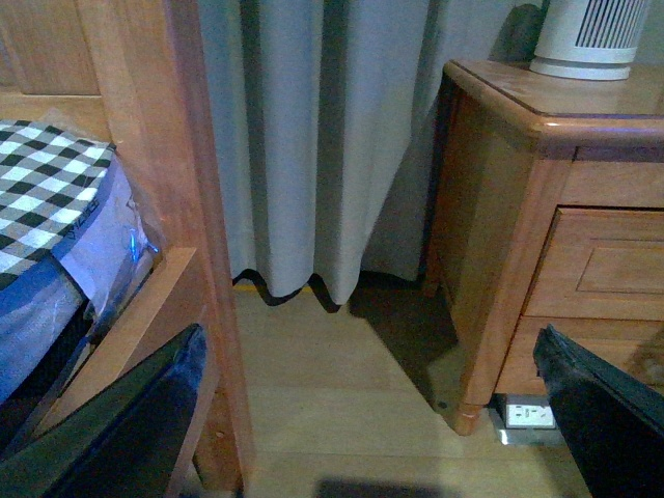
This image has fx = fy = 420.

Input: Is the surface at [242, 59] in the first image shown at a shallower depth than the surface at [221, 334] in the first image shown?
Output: No.
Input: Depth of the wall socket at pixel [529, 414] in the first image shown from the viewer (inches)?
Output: ~25.8 inches.
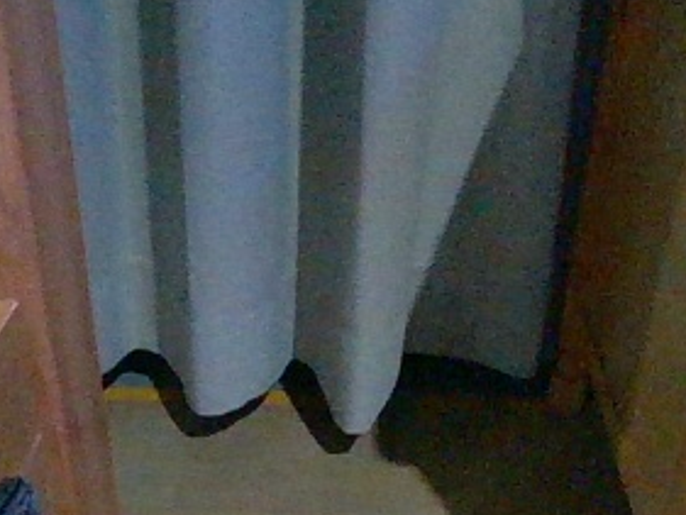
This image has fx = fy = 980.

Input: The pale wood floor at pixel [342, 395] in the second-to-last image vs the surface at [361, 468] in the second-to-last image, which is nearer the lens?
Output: The surface at [361, 468] in the second-to-last image.
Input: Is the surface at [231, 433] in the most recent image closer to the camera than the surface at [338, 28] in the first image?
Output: No.
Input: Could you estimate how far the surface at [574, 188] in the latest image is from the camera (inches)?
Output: ~34.2 inches.
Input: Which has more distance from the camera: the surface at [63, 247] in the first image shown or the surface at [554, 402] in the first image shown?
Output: The surface at [63, 247] in the first image shown.
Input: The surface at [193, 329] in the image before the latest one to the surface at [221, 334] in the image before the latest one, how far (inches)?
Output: ~13.5 inches.
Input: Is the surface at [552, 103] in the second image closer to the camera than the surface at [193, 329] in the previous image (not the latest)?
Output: No.
